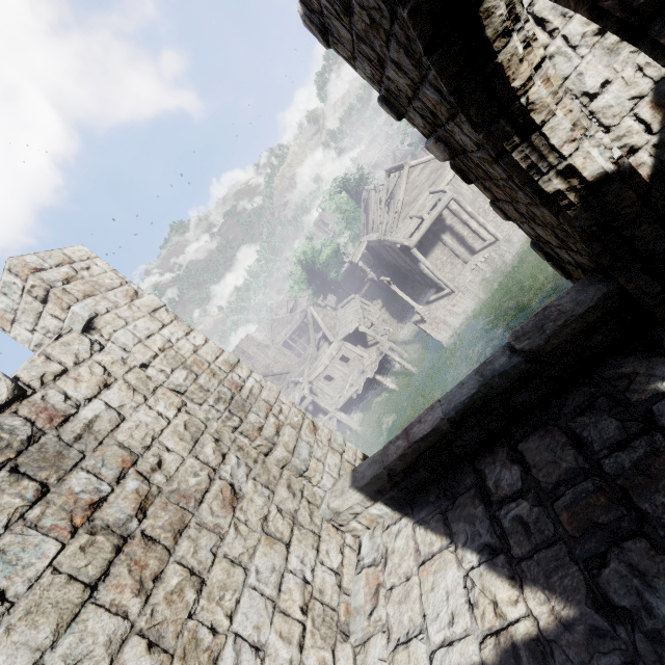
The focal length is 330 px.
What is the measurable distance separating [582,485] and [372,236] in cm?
3208

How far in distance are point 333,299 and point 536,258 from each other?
4971cm

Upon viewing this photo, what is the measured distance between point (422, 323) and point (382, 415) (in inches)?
297

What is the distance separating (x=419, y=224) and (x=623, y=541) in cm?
2507

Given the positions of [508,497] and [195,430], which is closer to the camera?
[508,497]

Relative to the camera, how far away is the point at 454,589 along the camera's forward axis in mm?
3617

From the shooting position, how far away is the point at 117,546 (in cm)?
345

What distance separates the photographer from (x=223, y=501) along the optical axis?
452cm

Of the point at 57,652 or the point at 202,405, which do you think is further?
the point at 202,405

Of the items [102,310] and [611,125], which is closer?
[611,125]

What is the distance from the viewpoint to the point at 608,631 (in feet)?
8.05

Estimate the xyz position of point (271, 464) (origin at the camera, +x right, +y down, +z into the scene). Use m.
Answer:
(-1.00, 2.19, 5.48)

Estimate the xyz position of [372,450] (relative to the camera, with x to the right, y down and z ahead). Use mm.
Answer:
(2841, 8374, 23609)

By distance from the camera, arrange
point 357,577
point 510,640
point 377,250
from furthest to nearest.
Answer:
point 377,250 > point 357,577 > point 510,640

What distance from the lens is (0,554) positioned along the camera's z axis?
2.88m

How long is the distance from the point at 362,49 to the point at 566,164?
236cm

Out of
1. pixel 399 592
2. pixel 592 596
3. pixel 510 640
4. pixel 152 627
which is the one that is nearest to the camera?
pixel 592 596

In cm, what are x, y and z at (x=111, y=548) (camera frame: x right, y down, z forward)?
(-226, 220, 340)

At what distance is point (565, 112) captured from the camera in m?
2.55

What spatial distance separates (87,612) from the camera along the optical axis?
117 inches

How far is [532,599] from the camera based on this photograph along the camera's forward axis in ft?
9.75

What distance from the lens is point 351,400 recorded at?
98.9 ft

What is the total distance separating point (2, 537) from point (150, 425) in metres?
1.76
